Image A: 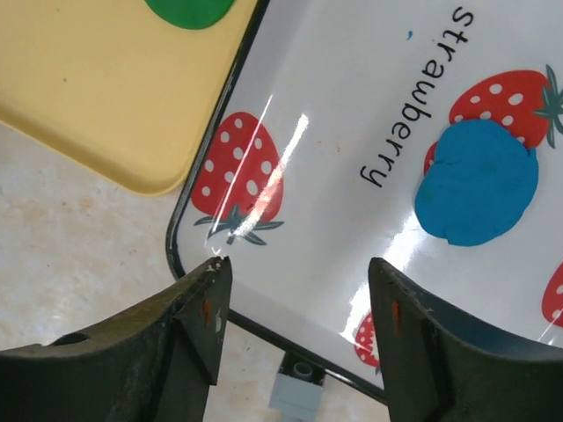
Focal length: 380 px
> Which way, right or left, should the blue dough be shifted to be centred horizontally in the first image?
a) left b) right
a
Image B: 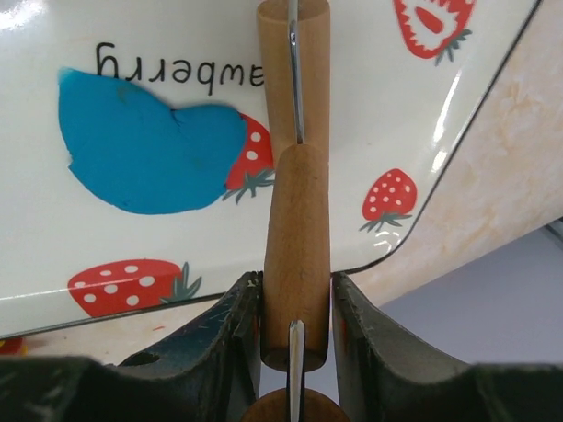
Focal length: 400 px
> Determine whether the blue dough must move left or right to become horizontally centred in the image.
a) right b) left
a
